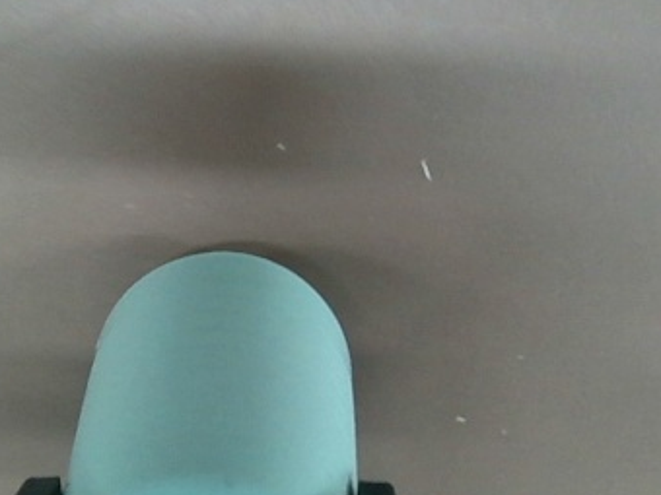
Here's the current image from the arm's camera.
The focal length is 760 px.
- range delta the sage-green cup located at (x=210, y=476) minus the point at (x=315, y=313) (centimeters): -6.8
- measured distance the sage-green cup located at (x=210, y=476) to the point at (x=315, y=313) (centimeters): 7.3
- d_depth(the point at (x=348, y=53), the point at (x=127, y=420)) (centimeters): 5.6
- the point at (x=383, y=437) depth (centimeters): 23.6
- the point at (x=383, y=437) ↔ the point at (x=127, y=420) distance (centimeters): 11.2
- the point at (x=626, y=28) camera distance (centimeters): 20.3
